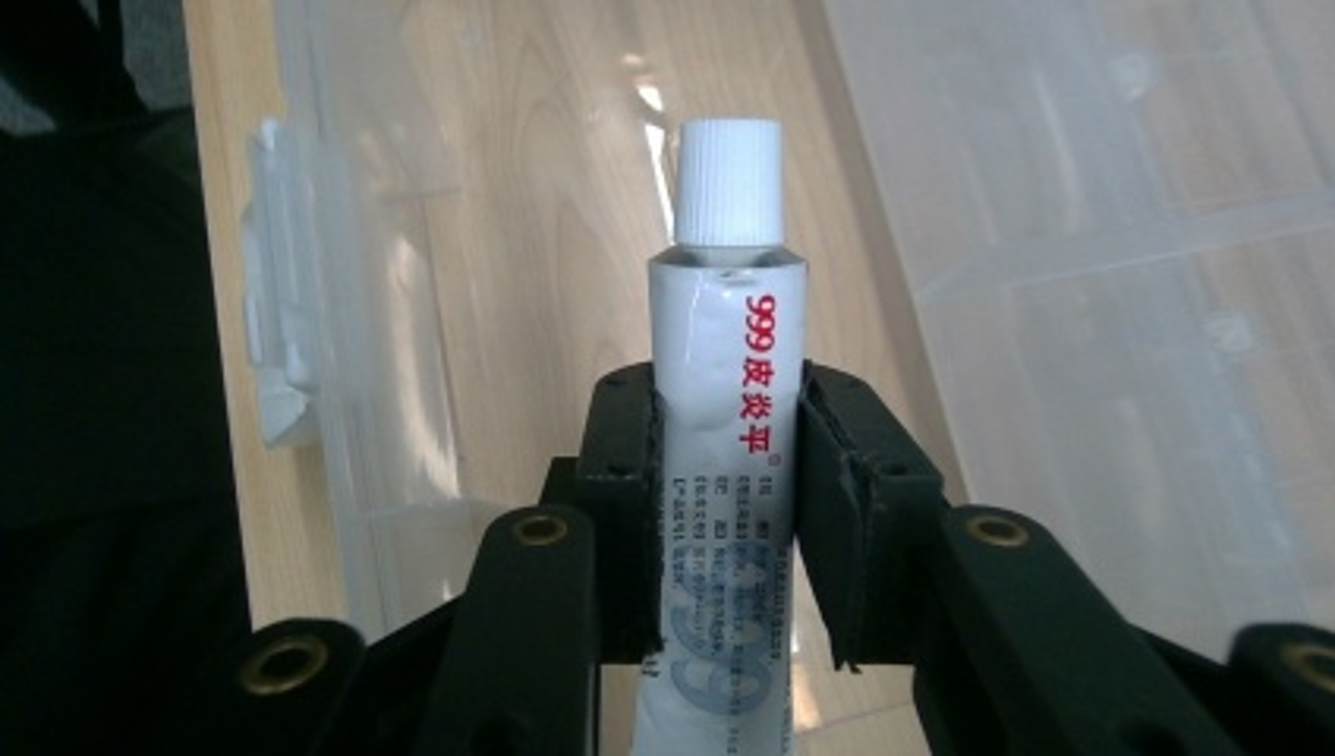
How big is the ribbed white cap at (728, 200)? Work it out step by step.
Actual size ≈ 1.6 cm
Edge pixels: (728, 121), (728, 244)
Size in the image = 244 - 121 = 123 px
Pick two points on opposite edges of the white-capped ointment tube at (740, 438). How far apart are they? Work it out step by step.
Actual size ≈ 1.7 cm
Edge pixels: (666, 436), (795, 440)
Size in the image = √((795 - 666)² + (440 - 436)²) = 129 px
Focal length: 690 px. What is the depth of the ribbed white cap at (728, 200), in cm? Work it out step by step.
Distance = focal length × actual size / size in the image = 690 × 1.6 / 123 = 9.0 cm
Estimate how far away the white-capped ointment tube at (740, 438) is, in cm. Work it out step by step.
Distance = focal length × actual size / size in the image = 690 × 1.7 / 129 = 9.1 cm
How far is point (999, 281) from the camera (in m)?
0.264
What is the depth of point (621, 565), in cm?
7.7
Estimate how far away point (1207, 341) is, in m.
0.267
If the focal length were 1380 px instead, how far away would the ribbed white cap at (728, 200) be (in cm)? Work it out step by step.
Distance = focal length × actual size / size in the image = 1380 × 1.6 / 123 = 18.0 cm
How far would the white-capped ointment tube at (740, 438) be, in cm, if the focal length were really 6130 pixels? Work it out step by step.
Distance = focal length × actual size / size in the image = 6130 × 1.7 / 129 = 80.8 cm
